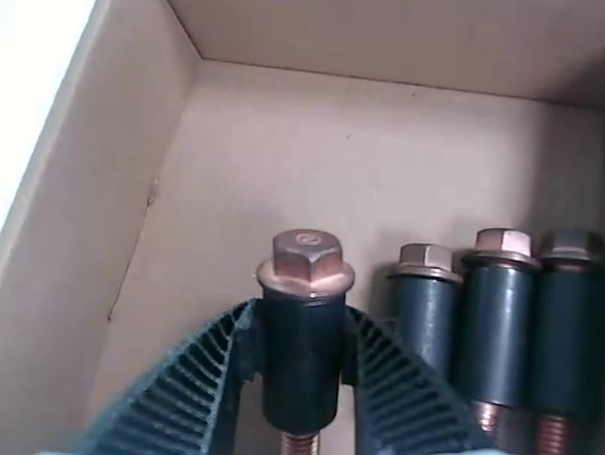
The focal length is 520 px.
Can you tell how far the surface at (146,280) is from the camera?
Answer: 0.167 m
Between the surface at (355,300) and the surface at (347,81), which is nearer the lens?
Answer: the surface at (355,300)
Please determine how far apart the surface at (347,81) and the surface at (149,248) are.
Answer: 0.088 m
what depth is the surface at (14,223) at
Answer: 0.124 m
In terms of depth, which comes first from the camera: the surface at (378,22) or the surface at (13,113)?
Answer: the surface at (378,22)
